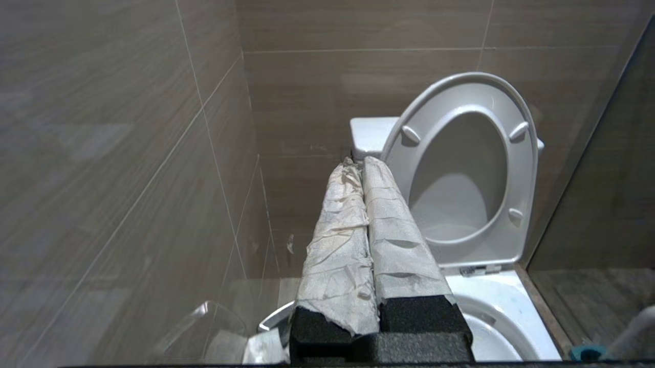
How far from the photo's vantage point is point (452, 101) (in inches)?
24.52

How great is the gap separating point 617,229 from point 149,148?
5.007ft

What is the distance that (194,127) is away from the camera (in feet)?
1.69

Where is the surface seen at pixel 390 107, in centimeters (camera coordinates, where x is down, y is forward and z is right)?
(-23.7, 93.4, 17.6)

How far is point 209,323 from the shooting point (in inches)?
22.01

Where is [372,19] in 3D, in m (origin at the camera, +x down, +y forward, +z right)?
(-0.419, 0.802, 0.110)

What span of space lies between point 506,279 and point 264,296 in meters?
0.70

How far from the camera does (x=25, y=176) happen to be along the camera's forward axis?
21.7 cm

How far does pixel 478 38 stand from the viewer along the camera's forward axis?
82.7 centimetres

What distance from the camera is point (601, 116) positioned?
945 millimetres

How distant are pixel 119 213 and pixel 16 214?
0.11 meters

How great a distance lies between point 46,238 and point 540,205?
51.47 inches

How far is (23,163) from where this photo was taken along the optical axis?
21.7cm

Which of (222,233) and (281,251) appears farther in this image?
(281,251)

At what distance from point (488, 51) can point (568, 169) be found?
50.1 centimetres

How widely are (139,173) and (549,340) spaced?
83.8 centimetres

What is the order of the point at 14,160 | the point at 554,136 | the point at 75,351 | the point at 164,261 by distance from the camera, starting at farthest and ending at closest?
the point at 554,136 > the point at 164,261 > the point at 75,351 > the point at 14,160

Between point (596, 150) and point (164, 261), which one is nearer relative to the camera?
point (164, 261)

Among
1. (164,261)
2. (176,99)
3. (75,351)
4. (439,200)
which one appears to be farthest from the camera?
(439,200)

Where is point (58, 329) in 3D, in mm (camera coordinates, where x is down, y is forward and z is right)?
(103, 243, -199)

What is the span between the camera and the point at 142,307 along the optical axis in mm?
355

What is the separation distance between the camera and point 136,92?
1.163ft

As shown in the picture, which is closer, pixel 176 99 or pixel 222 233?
pixel 176 99
